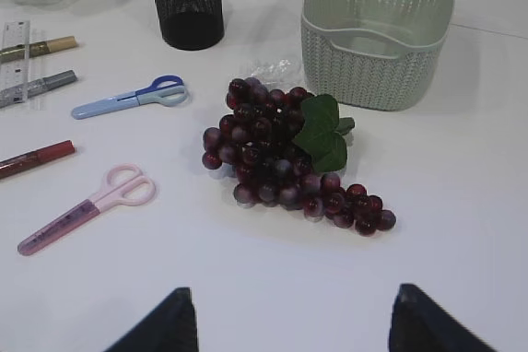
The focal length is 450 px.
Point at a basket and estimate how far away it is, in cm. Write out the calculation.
Pixel: (371, 51)
Edge pixels: (303, 55), (438, 55)
Apparent span = 438 - 303 = 135 px
Physical span ≈ 13.7 cm
Distance = focal length · physical span / apparent span = 450 · 13.7 / 135 = 45.7 cm
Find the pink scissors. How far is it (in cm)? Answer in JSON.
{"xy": [111, 195], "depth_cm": 41.3}
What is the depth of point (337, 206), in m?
0.39
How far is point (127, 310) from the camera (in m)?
0.35
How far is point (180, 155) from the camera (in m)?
0.46
